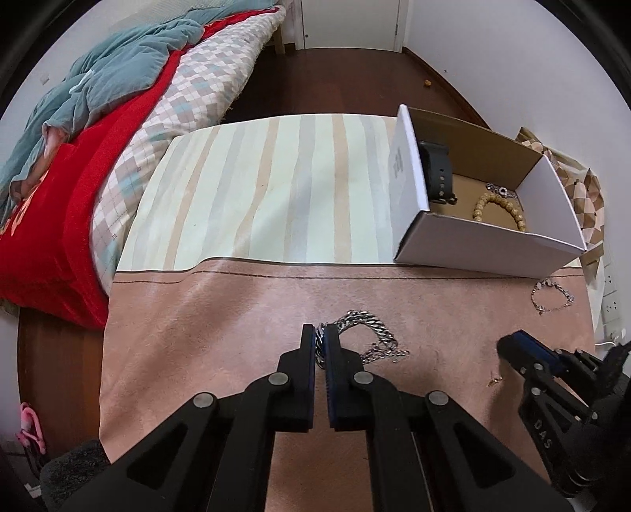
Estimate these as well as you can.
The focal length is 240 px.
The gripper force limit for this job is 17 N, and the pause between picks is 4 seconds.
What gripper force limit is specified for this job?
The specified gripper force limit is 17 N.
Would you say pixel x=357, y=411 is behind pixel x=414, y=121, depth-wise, from the camera's view? Yes or no?
no
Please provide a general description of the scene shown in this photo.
A robotic gripper is positioned over a surface with a brown mat and a striped covering, where several pieces of jewellery lie beside a white cardboard box. A second robotic arm is visible on the right. A bed with red and blue bedding stands in the background on a dark floor.
Which is closer to where the photo was taken from, pixel x=316, y=457 or the point at pixel x=275, y=189?
I'd say pixel x=316, y=457.
What's the distance from my viewpoint to the tiny gold earring at pixel x=493, y=381?
Maybe 14 cm.
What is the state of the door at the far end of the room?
Shut
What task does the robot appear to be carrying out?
Sorting jewellery into a box
